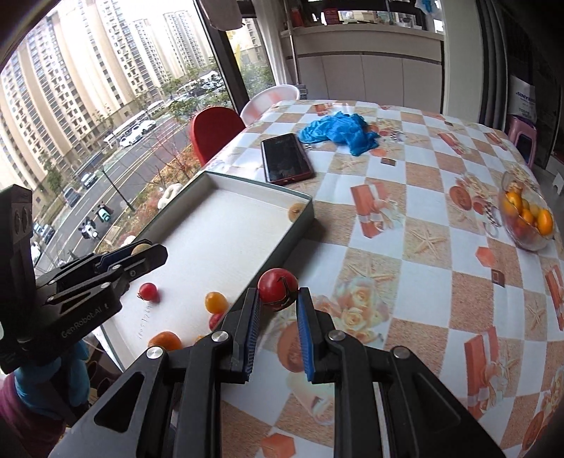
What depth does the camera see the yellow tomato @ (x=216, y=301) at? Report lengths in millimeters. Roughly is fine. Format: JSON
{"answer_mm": 206}
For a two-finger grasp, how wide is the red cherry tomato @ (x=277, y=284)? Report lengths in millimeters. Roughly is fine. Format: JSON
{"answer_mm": 22}
